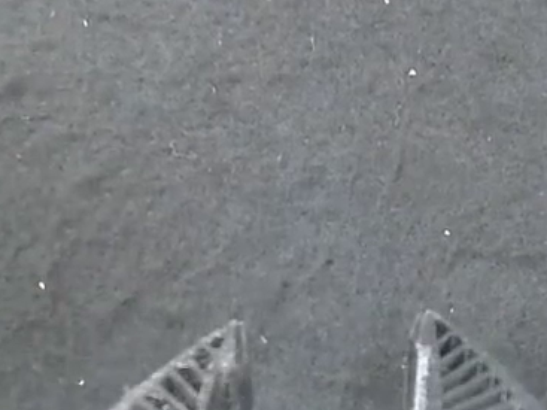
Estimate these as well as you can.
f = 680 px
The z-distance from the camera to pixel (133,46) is 7.6 inches.
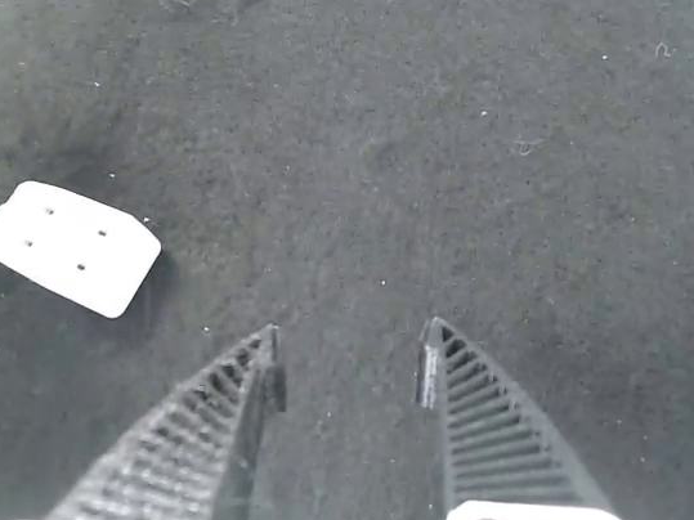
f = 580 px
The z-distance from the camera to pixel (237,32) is 8.8 inches.
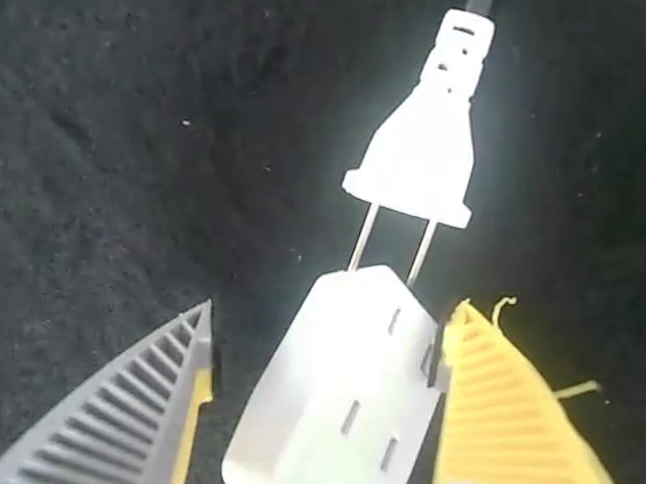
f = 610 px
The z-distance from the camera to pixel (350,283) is 5.0 inches.
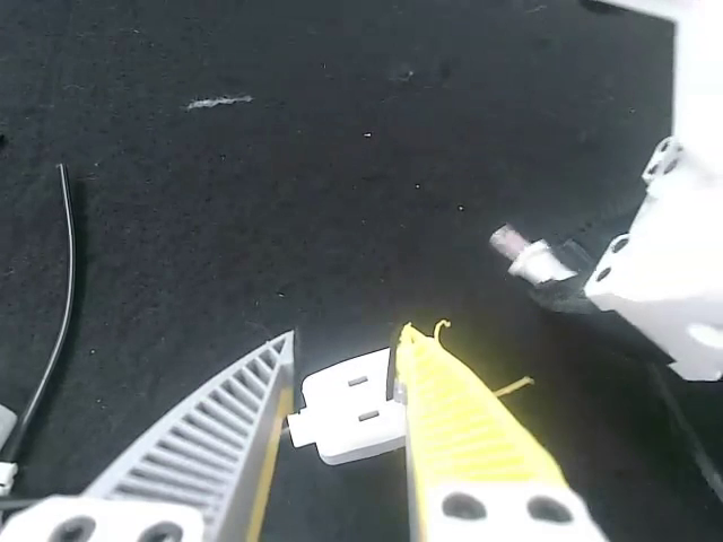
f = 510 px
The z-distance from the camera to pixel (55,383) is 7.3 inches.
